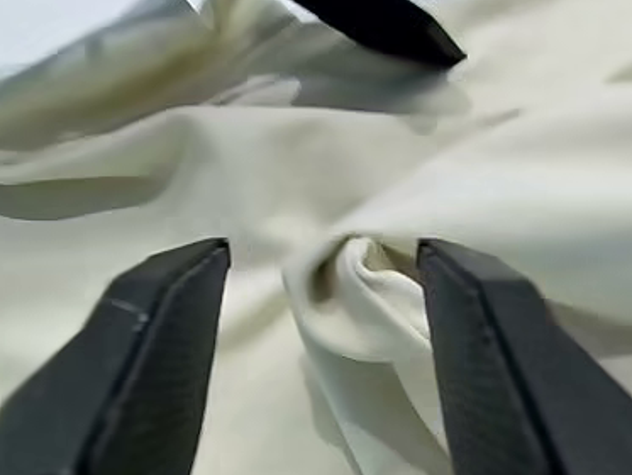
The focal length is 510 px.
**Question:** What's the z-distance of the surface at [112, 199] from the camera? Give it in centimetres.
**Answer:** 20.4

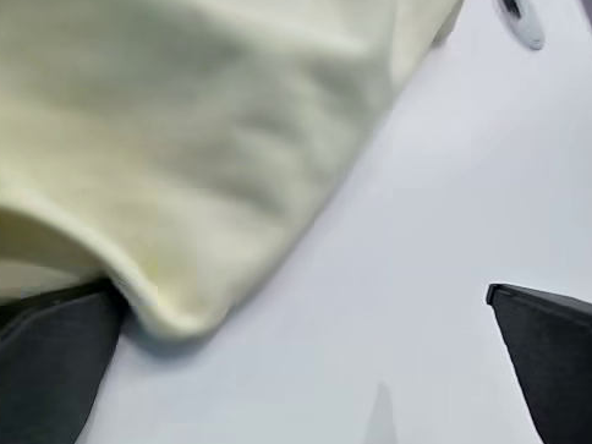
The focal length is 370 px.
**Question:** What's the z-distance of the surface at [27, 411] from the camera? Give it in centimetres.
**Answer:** 6.0

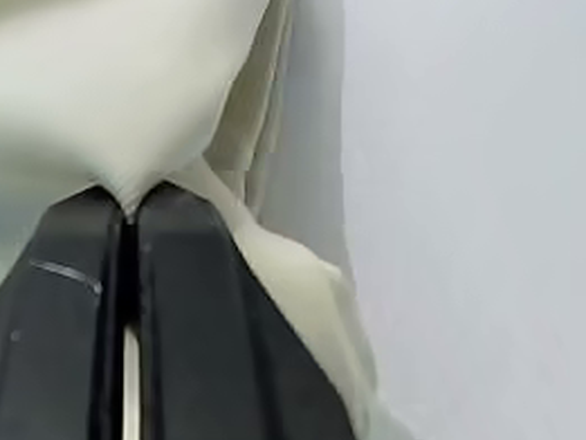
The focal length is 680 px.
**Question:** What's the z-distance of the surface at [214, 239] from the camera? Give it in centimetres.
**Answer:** 7.7

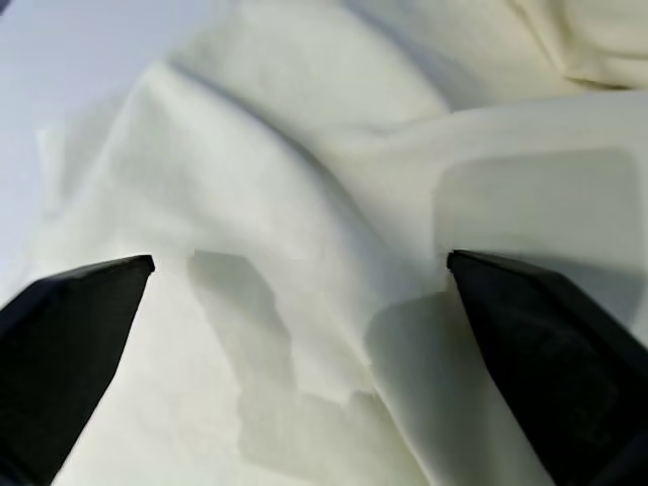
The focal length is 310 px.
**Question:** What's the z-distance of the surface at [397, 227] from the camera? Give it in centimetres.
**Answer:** 9.4

